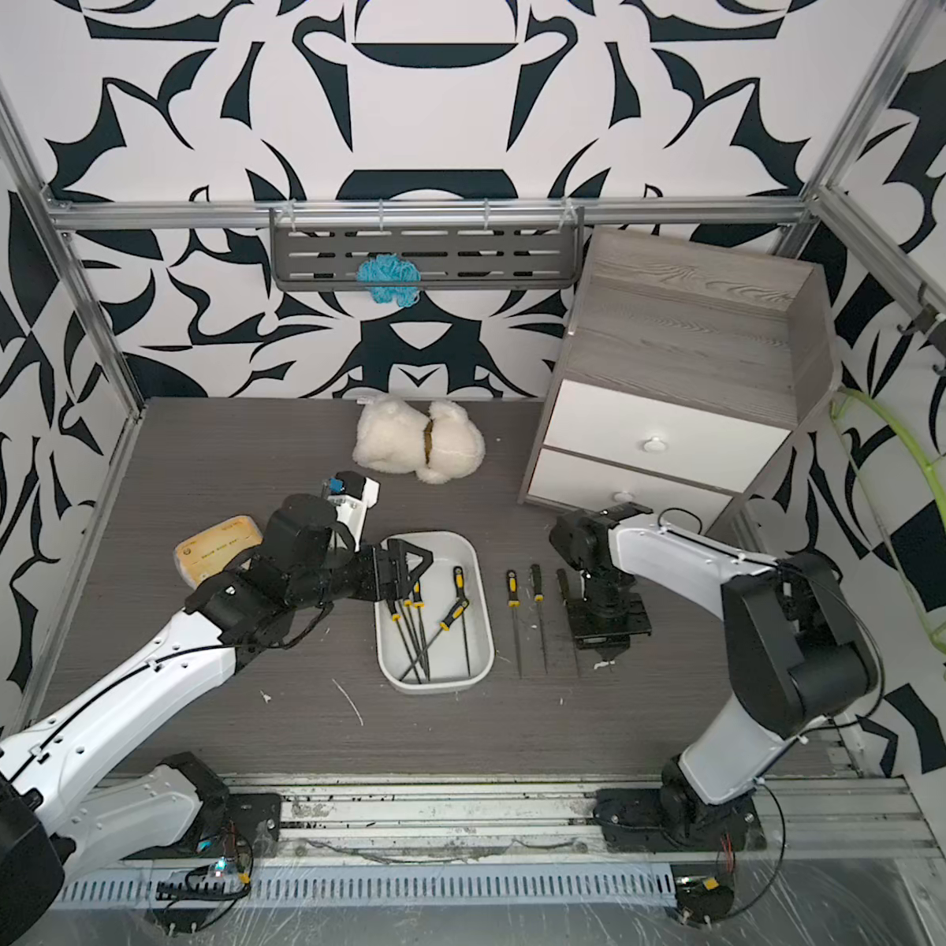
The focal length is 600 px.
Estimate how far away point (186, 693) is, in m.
0.50
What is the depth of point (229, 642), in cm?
52.1
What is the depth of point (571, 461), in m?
0.93
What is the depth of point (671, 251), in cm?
90.3
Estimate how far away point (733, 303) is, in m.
0.92
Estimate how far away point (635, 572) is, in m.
0.66
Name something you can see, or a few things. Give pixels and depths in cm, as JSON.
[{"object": "white perforated cable duct", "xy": [597, 880], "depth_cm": 71.9}, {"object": "teal crumpled cloth", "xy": [387, 277], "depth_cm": 92.5}, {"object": "white plush toy", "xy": [441, 445], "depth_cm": 105.0}]
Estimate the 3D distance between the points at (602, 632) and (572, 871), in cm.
28.6
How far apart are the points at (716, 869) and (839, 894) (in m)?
0.14
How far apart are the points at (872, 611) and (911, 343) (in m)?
0.35
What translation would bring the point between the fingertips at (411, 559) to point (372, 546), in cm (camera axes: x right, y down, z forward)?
-4.6, -3.0, -9.9
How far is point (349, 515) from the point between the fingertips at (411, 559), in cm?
11.5
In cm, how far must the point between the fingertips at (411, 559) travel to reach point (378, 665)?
17.6
